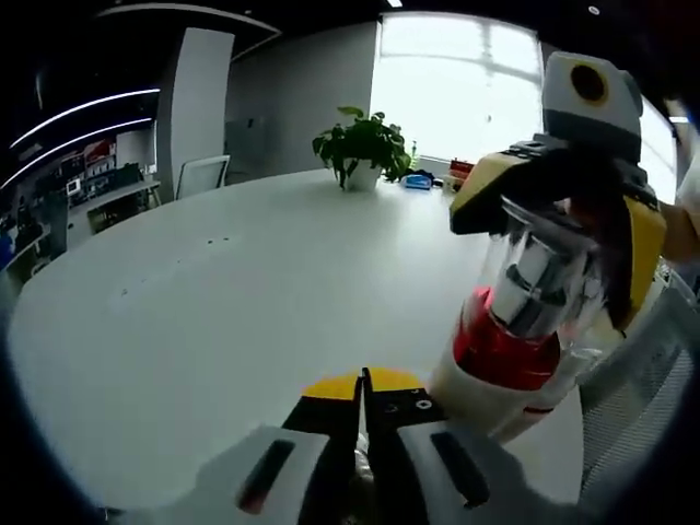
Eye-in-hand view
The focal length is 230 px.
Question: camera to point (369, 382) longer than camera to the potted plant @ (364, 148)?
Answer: Nope.

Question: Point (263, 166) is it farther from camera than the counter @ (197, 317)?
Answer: Yep.

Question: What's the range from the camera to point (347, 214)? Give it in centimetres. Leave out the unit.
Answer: 57.3

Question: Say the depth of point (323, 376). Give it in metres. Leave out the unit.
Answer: 0.176

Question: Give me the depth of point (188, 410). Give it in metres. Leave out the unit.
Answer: 0.120

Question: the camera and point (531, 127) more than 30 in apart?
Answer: Yep.

